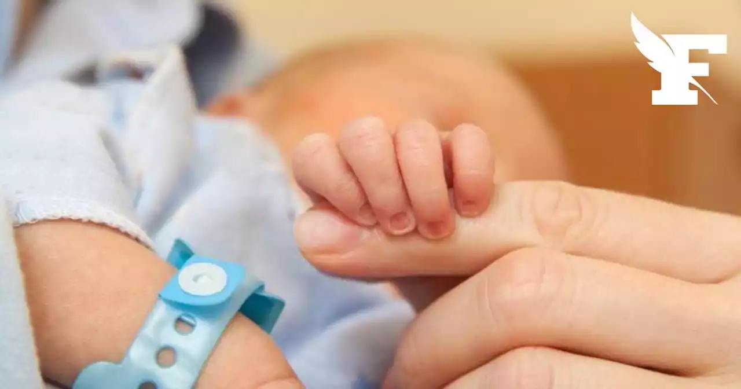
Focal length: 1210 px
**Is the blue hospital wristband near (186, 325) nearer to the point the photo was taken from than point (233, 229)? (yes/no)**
yes

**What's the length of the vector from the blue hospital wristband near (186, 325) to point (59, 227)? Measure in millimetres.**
33 mm

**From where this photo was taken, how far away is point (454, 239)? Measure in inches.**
9.7 in

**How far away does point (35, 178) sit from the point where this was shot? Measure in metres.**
0.248 m

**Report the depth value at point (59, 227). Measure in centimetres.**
23.8 cm

